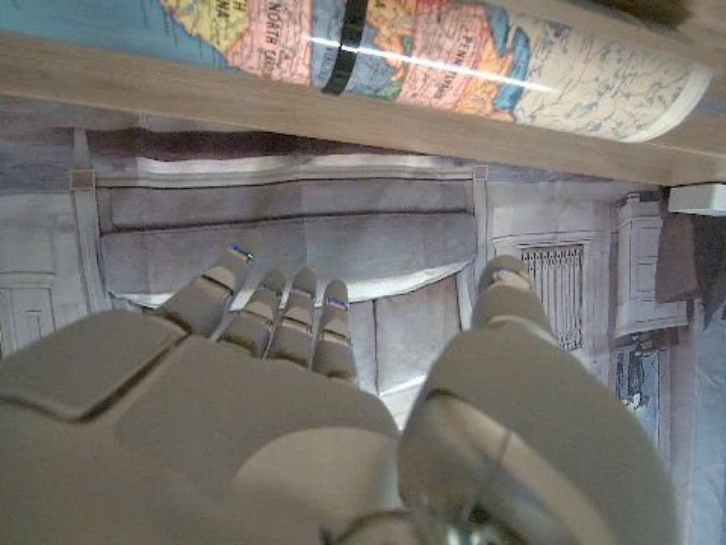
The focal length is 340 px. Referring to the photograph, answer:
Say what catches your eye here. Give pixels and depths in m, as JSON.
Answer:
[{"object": "map", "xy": [465, 61], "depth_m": 0.171}]

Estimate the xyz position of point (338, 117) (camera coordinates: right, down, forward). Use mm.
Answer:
(-32, -176, 420)

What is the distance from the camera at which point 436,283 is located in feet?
1.966

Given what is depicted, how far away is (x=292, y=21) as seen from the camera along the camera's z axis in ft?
0.464

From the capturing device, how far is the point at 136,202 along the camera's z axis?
44.1 cm

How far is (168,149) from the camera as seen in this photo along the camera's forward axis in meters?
0.458

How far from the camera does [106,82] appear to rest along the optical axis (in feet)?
1.151

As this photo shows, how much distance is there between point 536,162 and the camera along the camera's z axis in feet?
1.966

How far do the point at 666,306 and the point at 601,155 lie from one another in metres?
0.425

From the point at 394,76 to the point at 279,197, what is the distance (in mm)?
361

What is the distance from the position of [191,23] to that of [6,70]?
36.8cm

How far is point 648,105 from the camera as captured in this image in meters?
0.211

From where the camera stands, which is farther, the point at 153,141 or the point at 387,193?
the point at 387,193

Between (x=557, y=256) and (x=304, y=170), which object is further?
(x=557, y=256)

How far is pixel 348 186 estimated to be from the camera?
523 millimetres

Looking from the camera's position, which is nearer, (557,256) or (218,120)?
(218,120)

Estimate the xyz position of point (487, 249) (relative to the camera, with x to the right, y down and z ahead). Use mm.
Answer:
(224, -38, 624)

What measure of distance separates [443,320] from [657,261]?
484 millimetres
